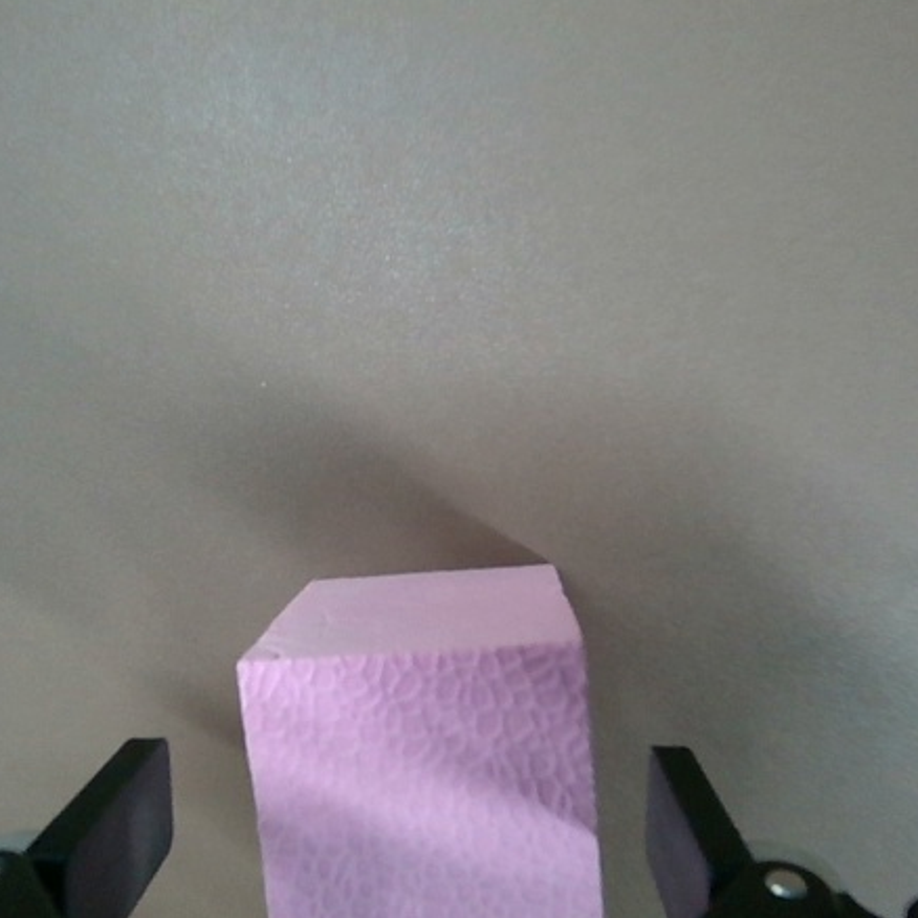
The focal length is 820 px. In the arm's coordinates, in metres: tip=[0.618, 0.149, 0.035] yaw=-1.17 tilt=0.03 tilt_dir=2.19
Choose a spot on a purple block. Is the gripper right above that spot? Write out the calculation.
Purple block: pixel (416, 709)
Spot straight below the gripper: (410, 785)
Offset right in the picture ≈ 0.003 m
Offset up in the picture ≈ 0.024 m
Picture right, in the arm's axes = (cos(yaw), sin(yaw)) = (cos(-1.17), sin(-1.17)) = (0.390, -0.921)
Picture up, in the arm's axes = (-sin(yaw), cos(yaw)) = (0.921, 0.390)
Move = offset right × picture right + offset up × picture up = 0.003 × (0.390, -0.921) + 0.024 × (0.921, 0.390) = (0.023, 0.007) m
Goal = tip + move = (0.618, 0.149) + (0.023, 0.007) = (0.641, 0.156) m
Distance to move = √(0.023² + 0.007²) = 0.024 m
Lined up (within 0.02 m)? 0.024 ≥ 0.02, so no
